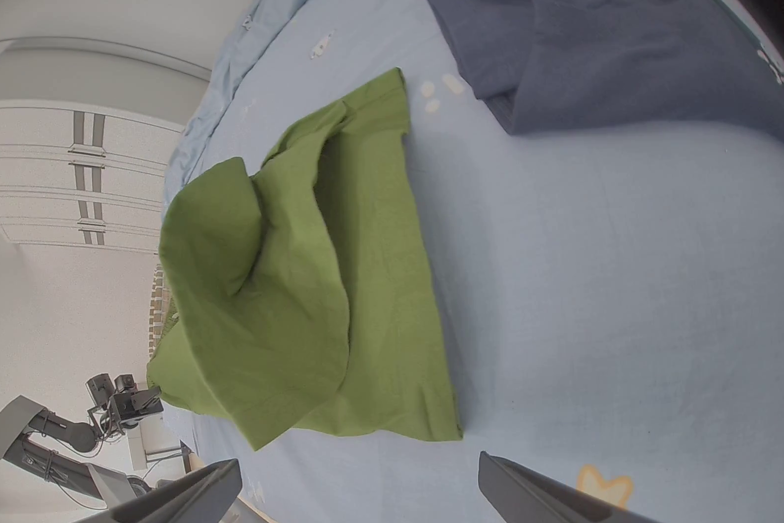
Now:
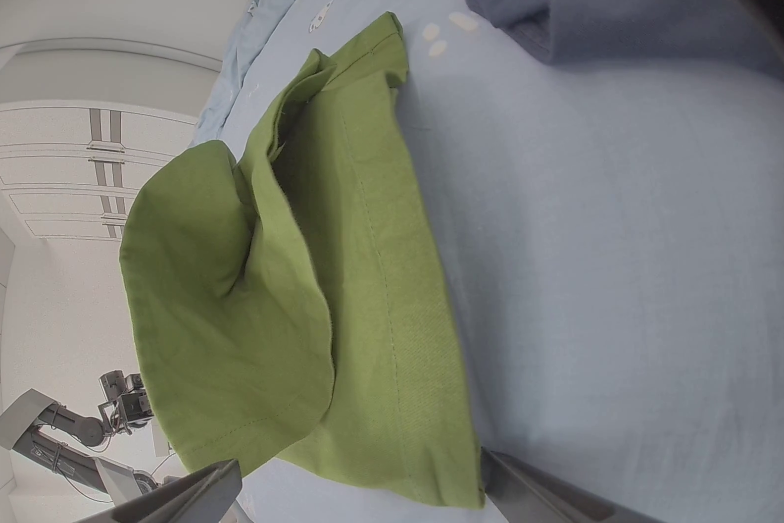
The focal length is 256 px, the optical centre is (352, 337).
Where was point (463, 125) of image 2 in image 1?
[447, 171]
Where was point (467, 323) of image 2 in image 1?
[450, 303]
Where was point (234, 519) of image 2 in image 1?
[235, 515]
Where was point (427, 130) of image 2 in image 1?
[421, 172]
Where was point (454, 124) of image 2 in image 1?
[440, 169]
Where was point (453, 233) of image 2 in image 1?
[439, 245]
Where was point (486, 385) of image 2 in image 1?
[464, 341]
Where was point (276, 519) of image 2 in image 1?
[287, 496]
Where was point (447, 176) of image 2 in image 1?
[435, 206]
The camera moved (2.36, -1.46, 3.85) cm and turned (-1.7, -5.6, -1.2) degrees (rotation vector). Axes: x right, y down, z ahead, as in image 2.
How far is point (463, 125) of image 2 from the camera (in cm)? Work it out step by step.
Match in image 1: (447, 171)
Lens distortion: too large to triangulate
Depth ≈ 7.2 cm
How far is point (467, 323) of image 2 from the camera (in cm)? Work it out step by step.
Match in image 1: (450, 303)
Lens distortion: small
With the camera's turn undone = (450, 303) rotated by (1.7, 5.6, 1.2) degrees = (481, 296)
Disparity in y = 296 − 323 = -27 px
Pixels from centre = 296 − 337 = -41 px
Depth = (focal length × move down − pixels from centre × move ahead) ÷ disparity = (256 × (-1.46) − (-41) × 3.85) ÷ (-27) = (-373.76 − (-157.85)) ÷ (-27) = -215.91 ÷ (-27) = 8.0 cm
